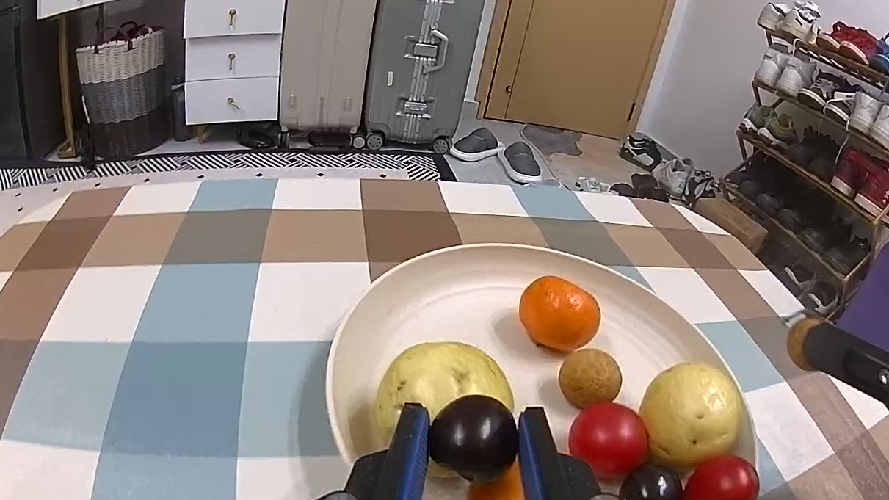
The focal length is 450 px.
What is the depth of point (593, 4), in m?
2.282
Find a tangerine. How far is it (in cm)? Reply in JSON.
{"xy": [559, 313], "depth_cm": 24.1}
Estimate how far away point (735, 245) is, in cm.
47.3
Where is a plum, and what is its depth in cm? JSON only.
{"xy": [652, 490], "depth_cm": 17.1}
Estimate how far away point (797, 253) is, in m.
1.404
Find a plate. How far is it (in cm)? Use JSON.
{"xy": [426, 296], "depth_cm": 25.9}
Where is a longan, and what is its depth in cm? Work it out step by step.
Position in the image: (589, 379)
Edge pixels: (558, 385), (620, 369)
Apparent size = √((620 − 558)² + (385 − 369)²) = 64 px
Real size ≈ 3.3 cm
Depth = focal length × real size ÷ apparent size = 450 × 3.3 ÷ 64 = 23.2 cm
